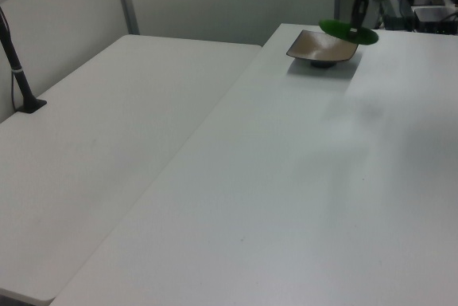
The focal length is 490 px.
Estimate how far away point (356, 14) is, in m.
1.211
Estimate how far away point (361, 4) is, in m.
1.214
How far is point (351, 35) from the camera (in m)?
1.287
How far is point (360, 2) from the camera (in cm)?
121.4
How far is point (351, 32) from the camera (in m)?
1.281
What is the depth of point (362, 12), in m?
1.203
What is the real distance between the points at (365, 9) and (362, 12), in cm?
4.5
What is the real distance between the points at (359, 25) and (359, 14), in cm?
4.1
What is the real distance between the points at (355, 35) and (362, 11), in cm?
9.0
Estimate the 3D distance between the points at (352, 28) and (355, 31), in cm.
1.3
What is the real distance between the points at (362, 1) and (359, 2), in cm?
0.8
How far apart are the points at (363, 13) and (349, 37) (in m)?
0.102
